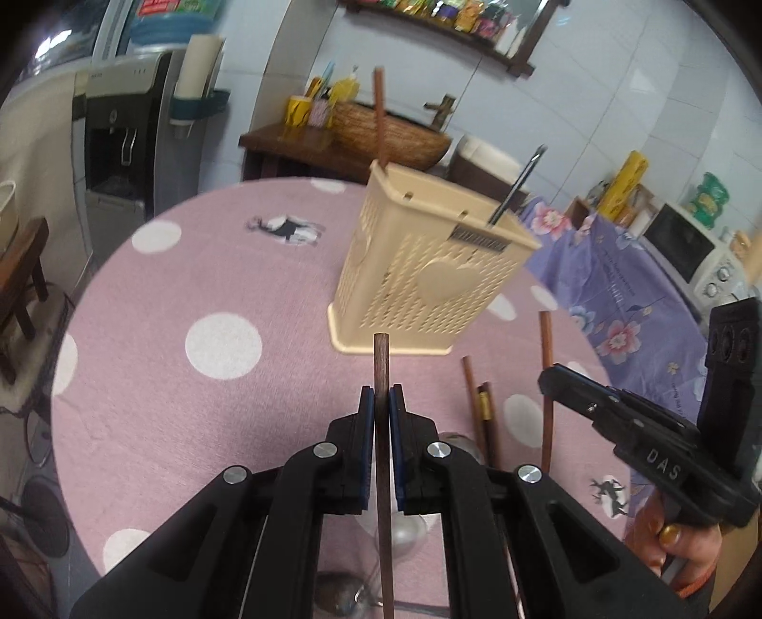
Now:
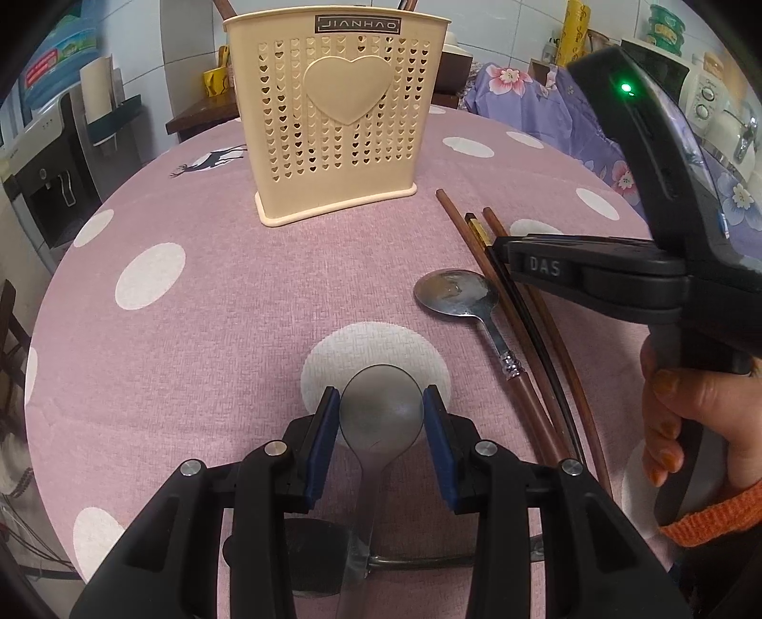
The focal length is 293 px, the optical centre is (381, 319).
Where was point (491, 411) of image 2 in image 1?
hidden
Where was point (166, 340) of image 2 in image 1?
[244, 424]
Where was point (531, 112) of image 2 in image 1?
[558, 258]
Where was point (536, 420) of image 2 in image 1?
hidden
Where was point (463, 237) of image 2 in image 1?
[471, 406]
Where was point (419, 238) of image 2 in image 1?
[443, 400]
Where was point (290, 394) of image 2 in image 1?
hidden
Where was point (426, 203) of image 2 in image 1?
[454, 367]
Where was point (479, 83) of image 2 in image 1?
[525, 216]
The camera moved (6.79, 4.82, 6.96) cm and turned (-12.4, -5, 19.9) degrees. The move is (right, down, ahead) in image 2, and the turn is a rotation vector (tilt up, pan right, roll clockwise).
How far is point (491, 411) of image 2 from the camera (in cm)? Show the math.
Match in image 1: hidden, so can't triangulate
Depth ≈ 12.8 cm
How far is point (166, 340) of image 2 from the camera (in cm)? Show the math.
Match in image 1: (244, 424)
Lens distortion: too large to triangulate
Depth ≈ 13.7 cm
